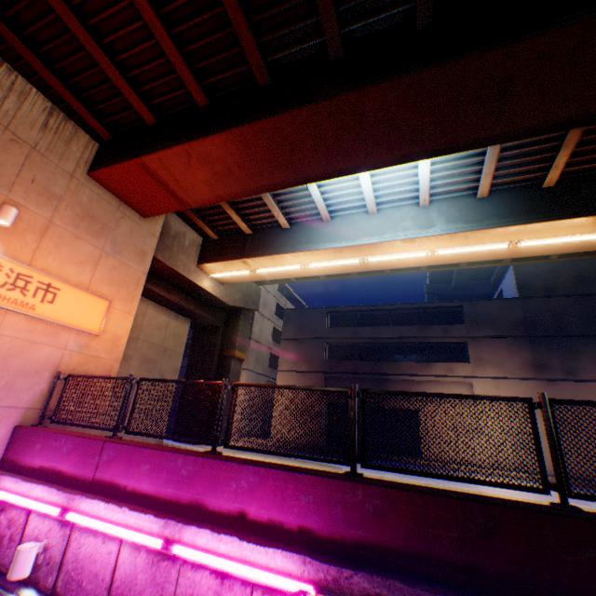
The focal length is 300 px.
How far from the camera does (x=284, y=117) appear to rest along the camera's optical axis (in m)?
6.49

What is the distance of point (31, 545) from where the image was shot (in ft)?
16.5

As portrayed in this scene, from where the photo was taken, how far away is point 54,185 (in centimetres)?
786

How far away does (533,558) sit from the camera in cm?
316

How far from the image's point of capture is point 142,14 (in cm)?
615

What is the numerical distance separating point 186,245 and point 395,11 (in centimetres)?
1029

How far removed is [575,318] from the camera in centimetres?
2091

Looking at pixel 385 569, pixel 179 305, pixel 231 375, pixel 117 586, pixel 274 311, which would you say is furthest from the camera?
pixel 274 311

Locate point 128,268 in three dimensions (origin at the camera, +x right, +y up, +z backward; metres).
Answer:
(-5.54, 0.96, -9.77)

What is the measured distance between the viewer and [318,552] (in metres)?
3.83

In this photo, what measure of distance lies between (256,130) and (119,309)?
22.2 ft

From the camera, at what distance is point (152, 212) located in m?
10.1

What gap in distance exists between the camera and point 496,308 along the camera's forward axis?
22.9 m

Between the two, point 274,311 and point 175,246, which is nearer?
point 175,246

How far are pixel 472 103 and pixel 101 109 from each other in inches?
371

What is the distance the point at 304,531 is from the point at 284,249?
31.1 ft

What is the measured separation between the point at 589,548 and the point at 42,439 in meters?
9.07

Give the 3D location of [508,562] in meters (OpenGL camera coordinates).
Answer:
(2.27, -2.85, -3.21)

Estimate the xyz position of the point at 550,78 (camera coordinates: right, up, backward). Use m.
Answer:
(4.53, 3.93, -5.34)

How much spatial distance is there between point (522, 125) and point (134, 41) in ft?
29.0

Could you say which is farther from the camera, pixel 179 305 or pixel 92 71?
pixel 179 305

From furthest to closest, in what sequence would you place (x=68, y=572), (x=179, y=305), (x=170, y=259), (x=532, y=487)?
(x=179, y=305) > (x=170, y=259) > (x=68, y=572) > (x=532, y=487)
